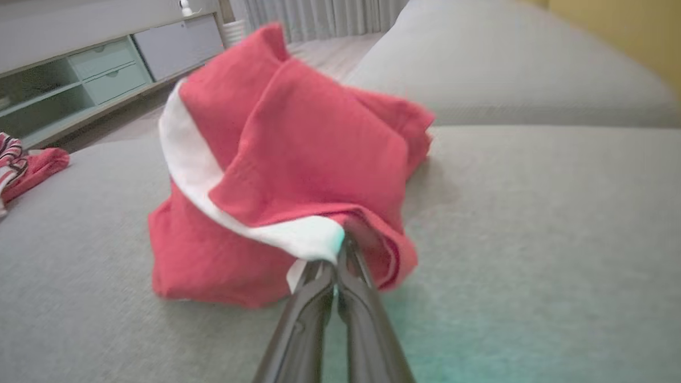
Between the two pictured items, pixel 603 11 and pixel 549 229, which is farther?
pixel 603 11

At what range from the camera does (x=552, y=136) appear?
0.817ft

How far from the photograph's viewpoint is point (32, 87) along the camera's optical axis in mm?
1566

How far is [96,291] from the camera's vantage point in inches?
6.49

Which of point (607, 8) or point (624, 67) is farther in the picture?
point (607, 8)

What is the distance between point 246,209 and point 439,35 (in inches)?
30.47

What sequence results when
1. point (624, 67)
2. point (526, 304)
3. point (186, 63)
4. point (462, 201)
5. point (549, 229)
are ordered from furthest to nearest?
point (186, 63) → point (624, 67) → point (462, 201) → point (549, 229) → point (526, 304)

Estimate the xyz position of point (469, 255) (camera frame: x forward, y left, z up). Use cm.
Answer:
(14.7, -6.8, -3.4)

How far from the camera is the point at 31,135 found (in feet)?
4.863

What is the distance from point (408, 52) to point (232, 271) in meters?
0.639

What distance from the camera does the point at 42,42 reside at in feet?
5.520

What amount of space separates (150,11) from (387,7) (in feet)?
7.435

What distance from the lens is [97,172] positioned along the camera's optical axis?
0.339m

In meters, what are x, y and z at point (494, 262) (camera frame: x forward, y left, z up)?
(0.141, -0.078, -0.036)

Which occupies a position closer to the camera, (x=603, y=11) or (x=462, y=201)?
(x=462, y=201)

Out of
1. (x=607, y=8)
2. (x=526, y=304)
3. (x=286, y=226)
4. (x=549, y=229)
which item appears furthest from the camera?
(x=607, y=8)

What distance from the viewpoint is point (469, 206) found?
178 millimetres

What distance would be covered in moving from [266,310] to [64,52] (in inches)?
87.97

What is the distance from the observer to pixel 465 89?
17.89 inches

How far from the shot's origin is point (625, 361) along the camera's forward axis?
97 mm

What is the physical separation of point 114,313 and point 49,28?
2.560 meters

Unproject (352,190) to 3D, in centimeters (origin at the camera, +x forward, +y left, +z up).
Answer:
(10.8, -0.5, 0.0)

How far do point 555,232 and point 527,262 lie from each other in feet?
0.099
